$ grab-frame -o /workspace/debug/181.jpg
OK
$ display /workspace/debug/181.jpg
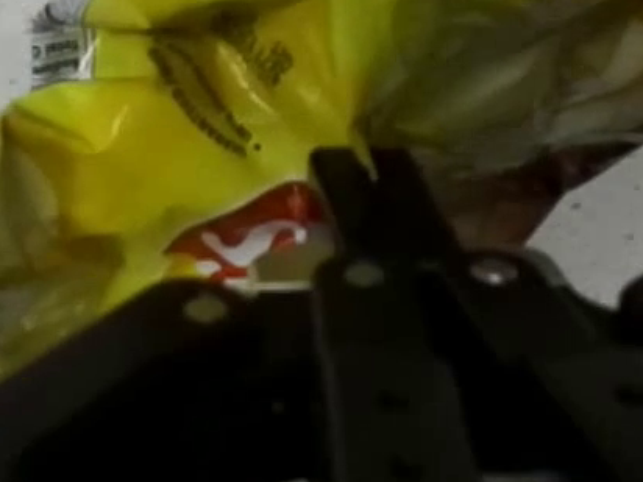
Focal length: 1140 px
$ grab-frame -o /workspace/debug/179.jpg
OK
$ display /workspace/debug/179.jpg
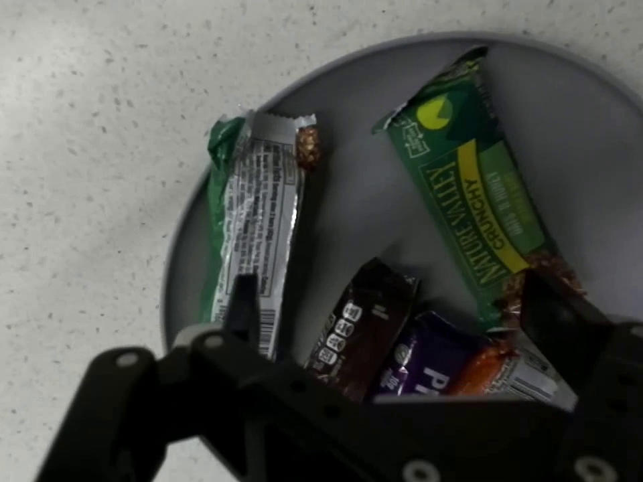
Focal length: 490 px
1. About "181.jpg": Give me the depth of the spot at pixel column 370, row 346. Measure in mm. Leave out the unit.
113
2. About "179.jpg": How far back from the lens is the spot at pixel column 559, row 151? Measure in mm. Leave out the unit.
234
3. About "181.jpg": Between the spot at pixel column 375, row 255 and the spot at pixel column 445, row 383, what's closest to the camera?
spot at pixel column 445, row 383
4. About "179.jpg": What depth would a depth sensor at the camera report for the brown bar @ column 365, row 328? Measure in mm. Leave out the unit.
227
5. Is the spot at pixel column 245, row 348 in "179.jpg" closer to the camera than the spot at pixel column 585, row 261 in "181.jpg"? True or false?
true
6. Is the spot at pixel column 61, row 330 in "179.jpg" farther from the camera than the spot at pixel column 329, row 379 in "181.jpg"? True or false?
true
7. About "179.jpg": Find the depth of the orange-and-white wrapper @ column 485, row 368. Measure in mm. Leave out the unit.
230
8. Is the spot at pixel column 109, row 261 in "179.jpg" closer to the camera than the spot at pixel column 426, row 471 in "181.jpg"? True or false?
false
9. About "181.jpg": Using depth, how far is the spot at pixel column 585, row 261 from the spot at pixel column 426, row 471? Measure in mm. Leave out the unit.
226
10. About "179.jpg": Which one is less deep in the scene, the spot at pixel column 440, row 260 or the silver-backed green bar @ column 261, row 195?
silver-backed green bar @ column 261, row 195
